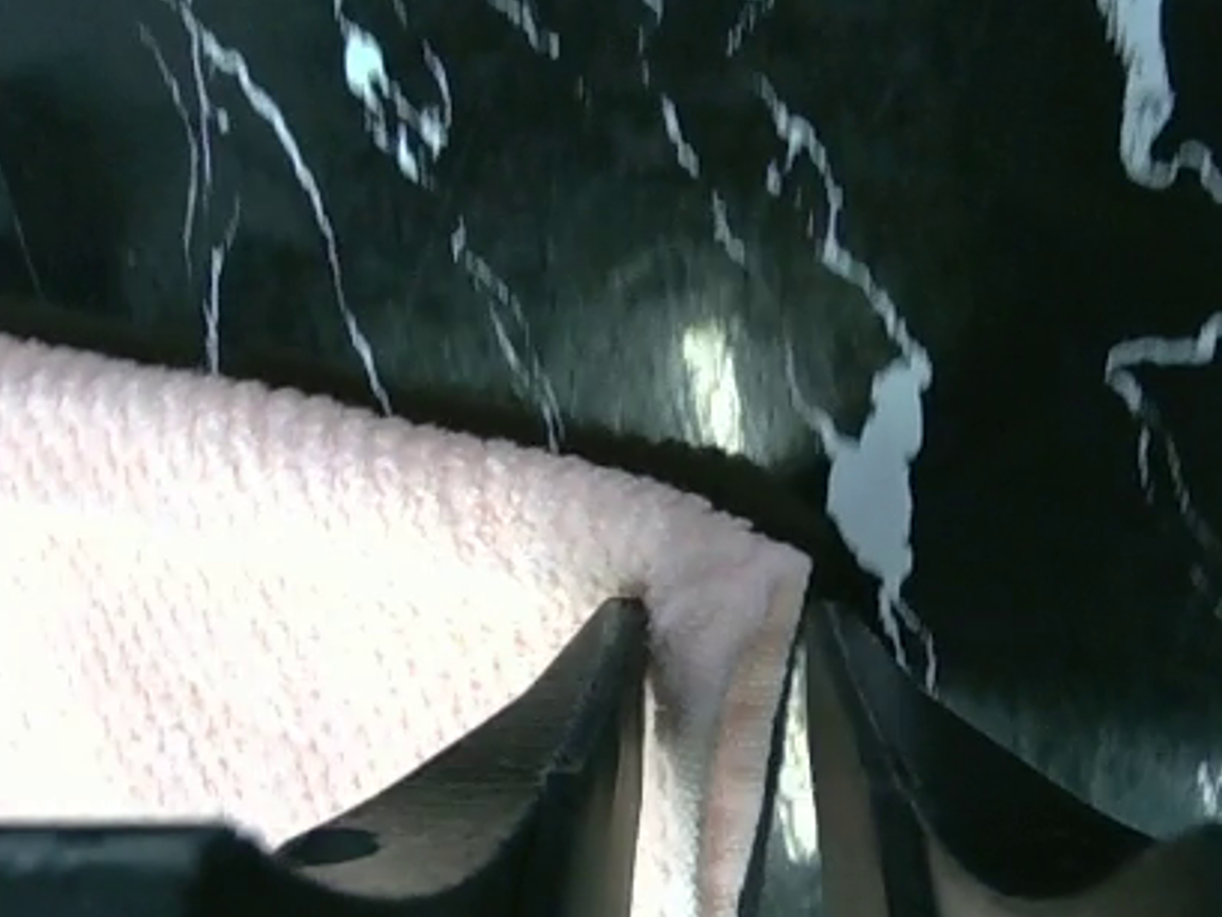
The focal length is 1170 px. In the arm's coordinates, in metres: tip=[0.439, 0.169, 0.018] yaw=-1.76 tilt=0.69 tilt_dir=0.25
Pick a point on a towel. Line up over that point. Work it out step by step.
Towel: pixel (85, 586)
Where the gripper would land: (724, 630)
Gap right in the image ~ -0.107 m
Gap up in the image ~ -0.006 m (measured parallel to the ground, though from here the point appears above the landing spot)
Image right, in the arm's axes = (cos(yaw), sin(yaw)) = (cos(-1.76), sin(-1.76)) = (-0.188, -0.982)
Image up, in the arm's axes = (-sin(yaw), cos(yaw)) = (0.982, -0.188)
Move = gap right * image right + gap up * image up = -0.107 * (-0.188, -0.982) + (-0.006) * (0.982, -0.188) = (0.014, 0.106) m
Goal = tip + move = (0.439, 0.169) + (0.014, 0.106) = (0.453, 0.275) m
Distance to move = sqrt(0.014**2 + 0.106**2) = 0.107 m
Already lined up (within 0.02 m)? 0.107 >= 0.02, so no
